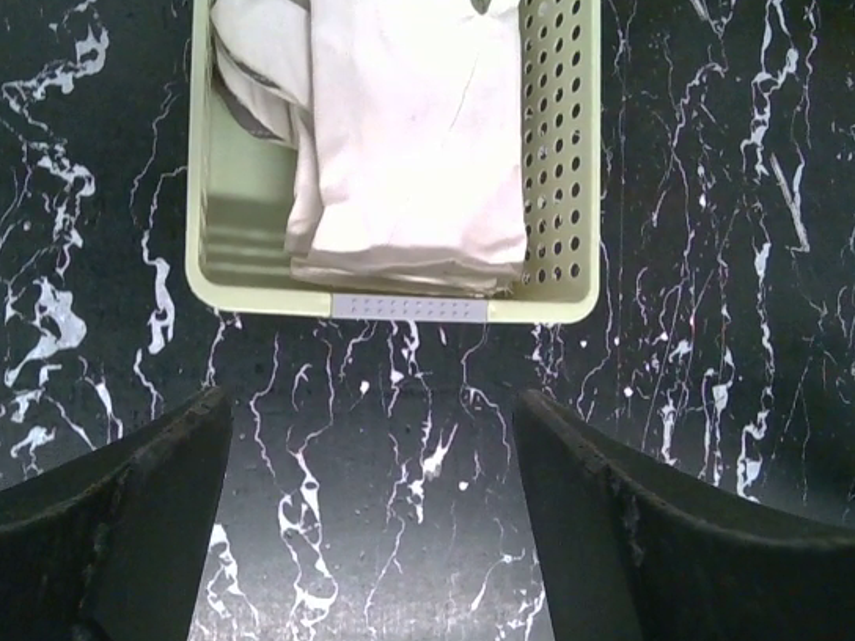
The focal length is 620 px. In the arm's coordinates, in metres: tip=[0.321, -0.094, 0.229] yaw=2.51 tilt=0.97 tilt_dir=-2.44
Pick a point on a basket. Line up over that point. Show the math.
Basket: at (247, 289)
Spot straight below the gripper: (256, 378)
Offset right in the image ~ -0.015 m
Offset up in the image ~ 0.041 m
Image right, in the arm's axes = (cos(yaw), sin(yaw)) = (cos(2.51), sin(2.51)) = (-0.807, 0.590)
Image up, in the arm's axes = (-sin(yaw), cos(yaw)) = (-0.590, -0.807)
Move = offset right * image right + offset up * image up = -0.015 * (-0.807, 0.590) + 0.041 * (-0.590, -0.807) = (-0.012, -0.042) m
Target = tip + move = (0.321, -0.094) + (-0.012, -0.042) = (0.309, -0.136) m
Distance to move = sqrt((-0.012)**2 + (-0.042)**2) = 0.044 m
Lined up already (within 0.02 m)? 0.044 >= 0.02, so no
